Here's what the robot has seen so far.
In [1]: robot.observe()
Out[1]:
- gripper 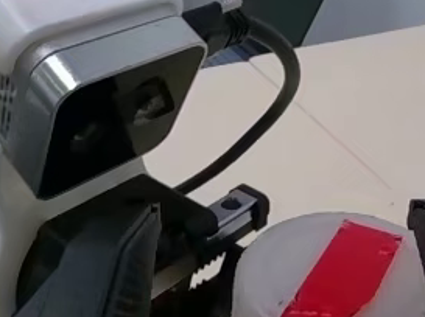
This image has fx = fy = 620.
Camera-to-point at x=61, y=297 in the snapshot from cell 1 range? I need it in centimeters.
7.2
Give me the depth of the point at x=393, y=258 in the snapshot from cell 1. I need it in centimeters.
11.2
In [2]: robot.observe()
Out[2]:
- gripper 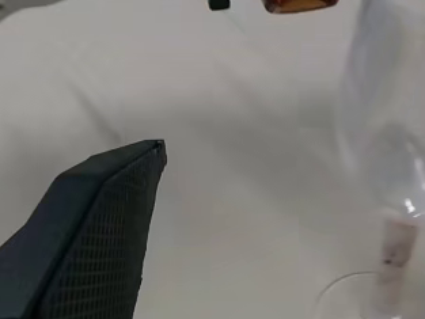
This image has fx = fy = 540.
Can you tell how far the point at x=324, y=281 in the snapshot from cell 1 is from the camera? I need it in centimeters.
11.1
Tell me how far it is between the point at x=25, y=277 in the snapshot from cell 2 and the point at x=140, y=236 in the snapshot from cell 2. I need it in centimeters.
2.8
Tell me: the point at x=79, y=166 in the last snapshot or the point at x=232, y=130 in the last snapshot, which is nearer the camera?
point at x=79, y=166 in the last snapshot
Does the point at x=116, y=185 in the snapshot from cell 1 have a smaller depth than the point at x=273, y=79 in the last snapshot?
yes
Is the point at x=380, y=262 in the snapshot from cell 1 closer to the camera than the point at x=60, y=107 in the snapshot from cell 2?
yes
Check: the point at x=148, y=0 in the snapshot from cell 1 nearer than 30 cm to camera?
yes
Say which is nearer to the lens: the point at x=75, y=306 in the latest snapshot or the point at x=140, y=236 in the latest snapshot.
point at x=75, y=306 in the latest snapshot
